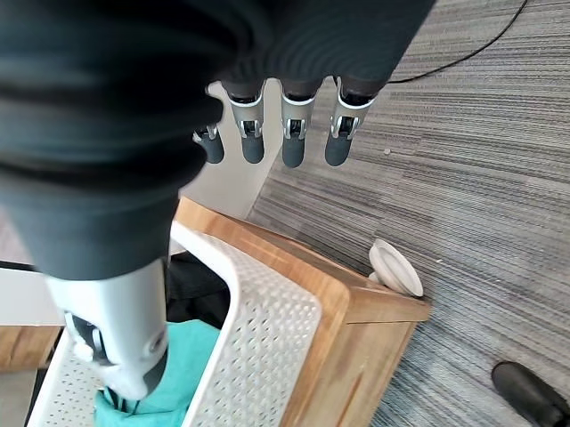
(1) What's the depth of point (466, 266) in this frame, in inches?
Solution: Close to 21 in.
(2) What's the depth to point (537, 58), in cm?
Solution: About 53 cm from the camera.
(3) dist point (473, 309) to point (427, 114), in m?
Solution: approx 0.43 m
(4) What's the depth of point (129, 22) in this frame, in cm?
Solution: Somewhere near 4 cm.
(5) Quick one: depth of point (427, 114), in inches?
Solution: 25 in from the camera.
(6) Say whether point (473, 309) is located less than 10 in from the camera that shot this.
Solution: No.
